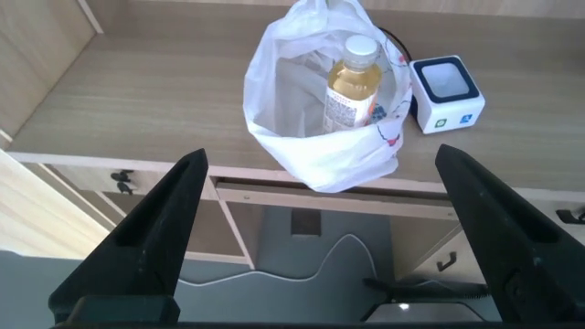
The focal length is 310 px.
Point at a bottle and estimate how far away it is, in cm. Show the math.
Position in the image: (354, 79)
Edges: (328, 82), (377, 88)
Apparent size = √((377 − 328)² + (88 − 82)²) = 49 px
Actual size ≈ 5.7 cm
Distance from the camera = focal length × actual size ÷ apparent size = 310 × 5.7 ÷ 49 = 36.1 cm
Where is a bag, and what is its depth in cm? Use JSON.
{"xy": [335, 160], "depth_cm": 35.8}
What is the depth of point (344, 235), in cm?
107.2
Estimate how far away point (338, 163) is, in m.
0.36
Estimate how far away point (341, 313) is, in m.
0.93
